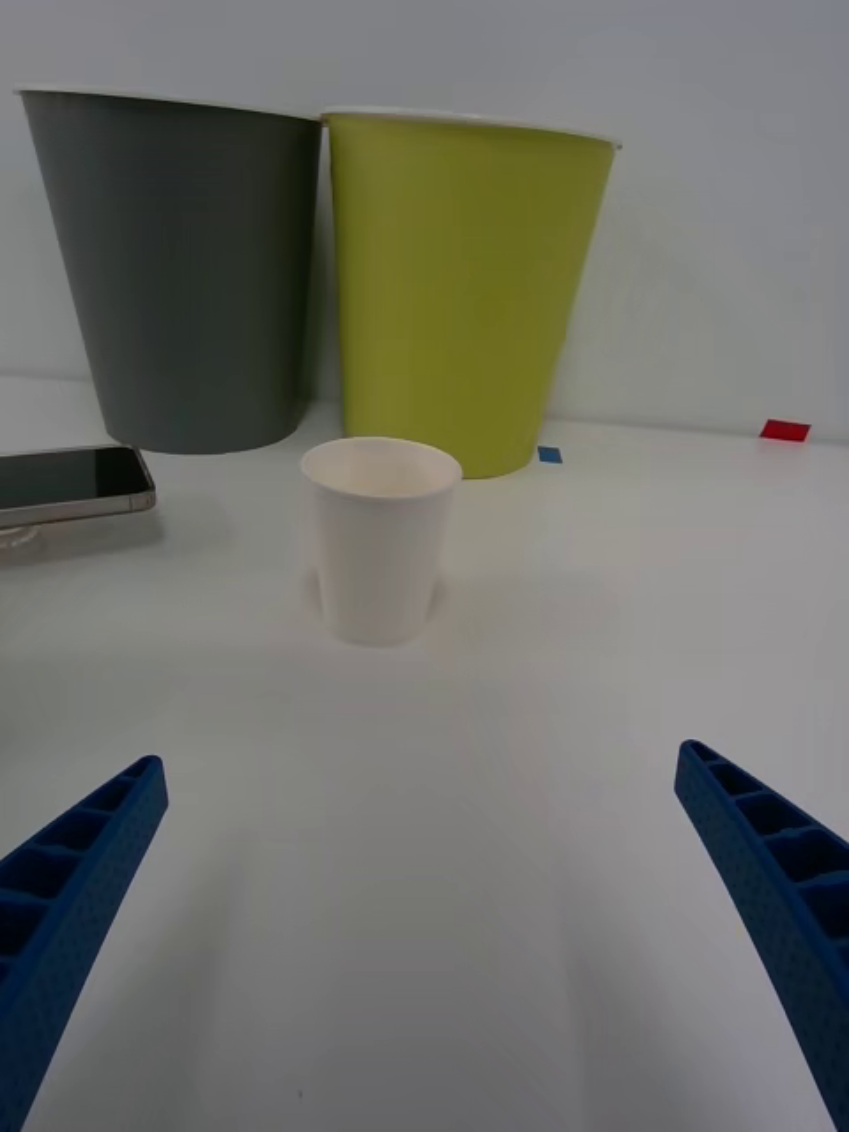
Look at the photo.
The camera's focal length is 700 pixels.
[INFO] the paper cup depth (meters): 0.291
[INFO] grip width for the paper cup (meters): 0.057
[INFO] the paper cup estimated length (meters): 0.101
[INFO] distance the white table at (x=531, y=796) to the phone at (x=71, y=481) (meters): 0.293
